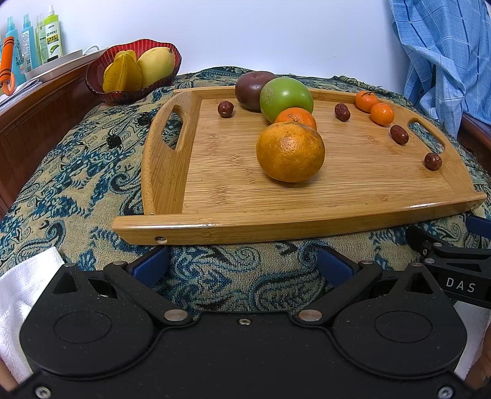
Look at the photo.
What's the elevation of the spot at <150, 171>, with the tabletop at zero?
0.035m
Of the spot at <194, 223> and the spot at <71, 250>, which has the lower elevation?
The spot at <71, 250>
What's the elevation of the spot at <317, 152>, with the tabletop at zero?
0.047m
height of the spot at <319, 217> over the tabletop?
0.027m
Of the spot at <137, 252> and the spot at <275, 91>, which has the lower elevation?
The spot at <137, 252>
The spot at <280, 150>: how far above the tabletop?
0.047m
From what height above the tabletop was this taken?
0.136m
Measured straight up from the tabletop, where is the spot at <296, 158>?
0.045m
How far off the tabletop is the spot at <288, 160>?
0.043m
